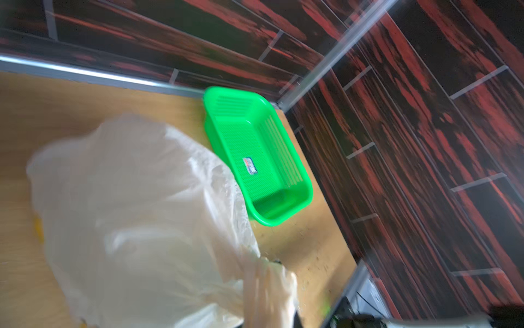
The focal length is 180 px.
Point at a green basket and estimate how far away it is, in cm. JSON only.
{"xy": [250, 140], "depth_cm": 63.8}
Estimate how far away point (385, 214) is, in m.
0.669
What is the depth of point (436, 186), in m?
0.566
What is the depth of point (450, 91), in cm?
52.3
